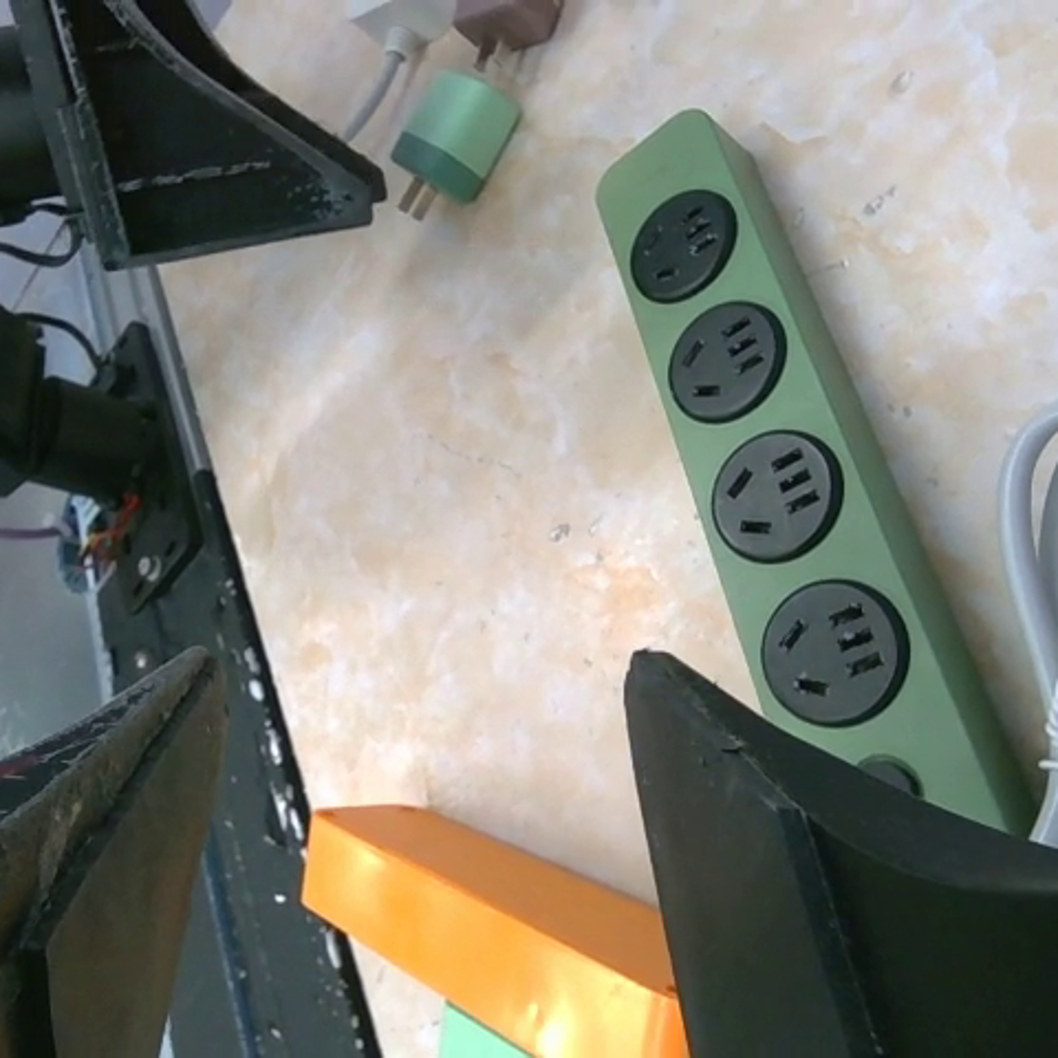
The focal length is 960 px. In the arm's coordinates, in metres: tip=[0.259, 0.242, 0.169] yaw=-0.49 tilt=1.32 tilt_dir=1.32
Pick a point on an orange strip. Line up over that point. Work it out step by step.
Orange strip: at (536, 948)
Spot straight below the gripper: (826, 758)
Offset right in the image: about -0.062 m
Offset up in the image: about -0.047 m
Image right, in the arm's axes = (cos(yaw), sin(yaw)) = (cos(-0.49), sin(-0.49)) = (0.882, -0.471)
Image up, in the arm's axes = (-sin(yaw), cos(yaw)) = (0.471, 0.882)
Move = offset right * image right + offset up * image up = -0.062 * (0.882, -0.471) + (-0.047) * (0.471, 0.882) = (-0.077, -0.012) m
Target = tip + move = (0.259, 0.242) + (-0.077, -0.012) = (0.182, 0.230) m
Length of the move = sqrt((-0.077)^2 + (-0.012)^2) = 0.078 m
Lined up already (within 0.02 m)? 0.078 >= 0.02, so no
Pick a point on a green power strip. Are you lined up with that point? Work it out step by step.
Green power strip: at (856, 649)
Spot straight below the gripper: (826, 758)
Offset right in the image: about 0.023 m
Offset up in the image: about 0.021 m
Image right, in the arm's axes = (cos(yaw), sin(yaw)) = (cos(-0.49), sin(-0.49)) = (0.882, -0.471)
Image up, in the arm's axes = (-sin(yaw), cos(yaw)) = (0.471, 0.882)
Move = offset right * image right + offset up * image up = 0.023 * (0.882, -0.471) + 0.021 * (0.471, 0.882) = (0.030, 0.008) m
Target = tip + move = (0.259, 0.242) + (0.030, 0.008) = (0.289, 0.250) m
Length of the move = sqrt(0.030^2 + 0.008^2) = 0.031 m
Lined up (within 0.02 m)? 0.031 >= 0.02, so no
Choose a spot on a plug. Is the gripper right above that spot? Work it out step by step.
Plug: at (466, 120)
Spot straight below the gripper: (826, 758)
Offset right in the image: about -0.102 m
Offset up in the image: about 0.266 m
Image right, in the arm's axes = (cos(yaw), sin(yaw)) = (cos(-0.49), sin(-0.49)) = (0.882, -0.471)
Image up, in the arm's axes = (-sin(yaw), cos(yaw)) = (0.471, 0.882)
Move = offset right * image right + offset up * image up = -0.102 * (0.882, -0.471) + 0.266 * (0.471, 0.882) = (0.035, 0.283) m
Target = tip + move = (0.259, 0.242) + (0.035, 0.283) = (0.294, 0.525) m
Length of the move = sqrt(0.035^2 + 0.283^2) = 0.285 m
Lined up (within 0.02 m)? 0.285 >= 0.02, so no
